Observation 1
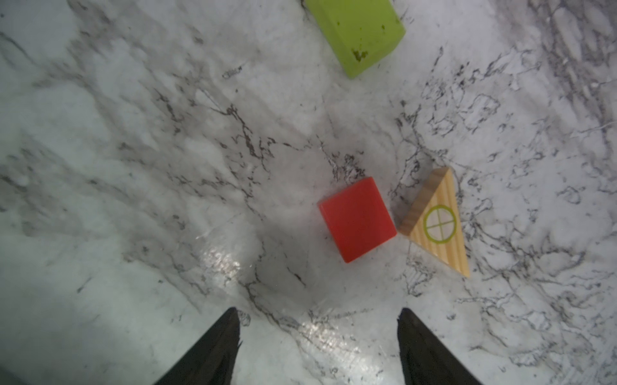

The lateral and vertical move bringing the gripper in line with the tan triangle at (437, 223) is 6.2 cm to the right and 2.8 cm up.
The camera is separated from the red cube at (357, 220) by 10.5 cm.
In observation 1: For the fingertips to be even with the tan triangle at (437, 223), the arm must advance 3.0 cm.
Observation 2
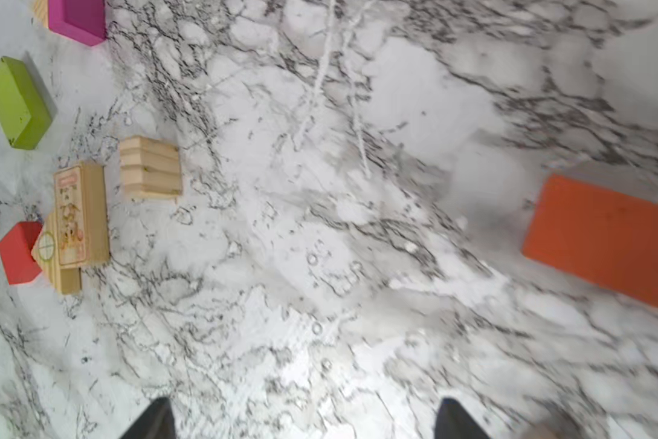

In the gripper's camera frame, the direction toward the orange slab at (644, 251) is up.
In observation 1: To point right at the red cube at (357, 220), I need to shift 2.1 cm to the right and 3.2 cm up.
